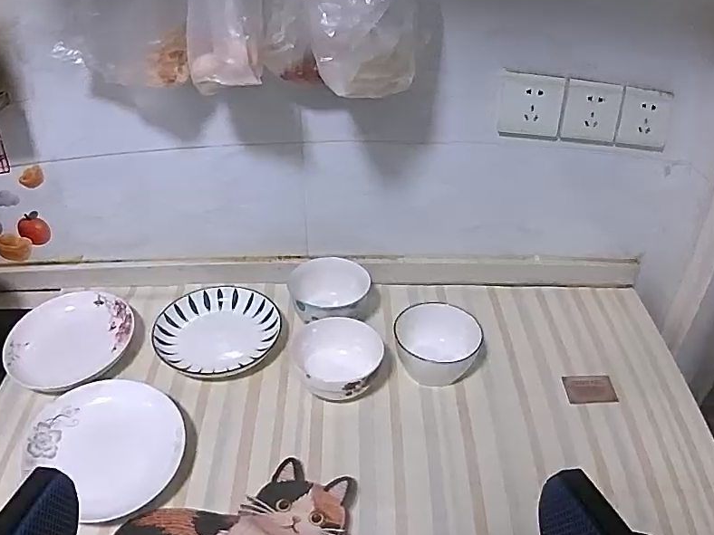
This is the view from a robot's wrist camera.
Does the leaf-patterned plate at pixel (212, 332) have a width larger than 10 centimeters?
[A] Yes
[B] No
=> A
